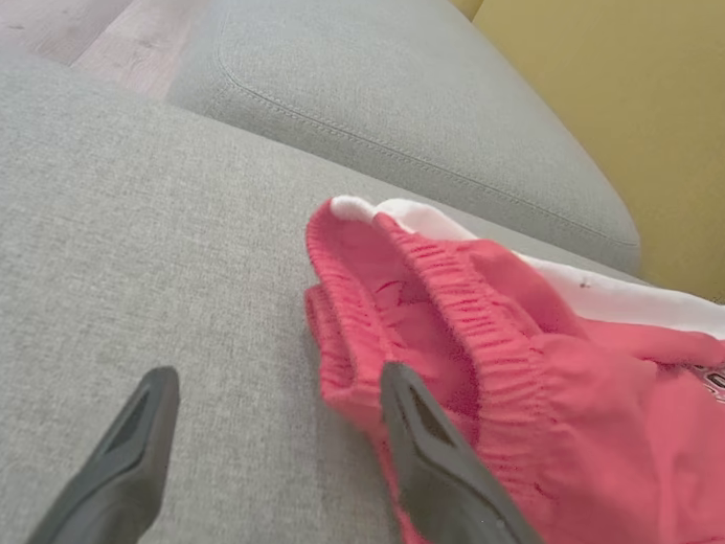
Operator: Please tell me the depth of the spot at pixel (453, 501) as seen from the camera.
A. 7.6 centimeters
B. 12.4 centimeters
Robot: A. 7.6 centimeters
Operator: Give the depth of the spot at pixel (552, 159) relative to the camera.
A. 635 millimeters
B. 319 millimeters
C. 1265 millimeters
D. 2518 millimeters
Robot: A. 635 millimeters
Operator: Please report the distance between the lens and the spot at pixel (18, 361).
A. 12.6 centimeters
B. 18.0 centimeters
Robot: A. 12.6 centimeters
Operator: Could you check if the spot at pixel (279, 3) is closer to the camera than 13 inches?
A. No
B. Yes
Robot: A. No
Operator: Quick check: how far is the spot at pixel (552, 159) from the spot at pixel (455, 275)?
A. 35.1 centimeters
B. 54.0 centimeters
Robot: B. 54.0 centimeters
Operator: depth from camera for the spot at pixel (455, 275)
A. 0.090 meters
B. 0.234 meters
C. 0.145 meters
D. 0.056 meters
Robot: C. 0.145 meters
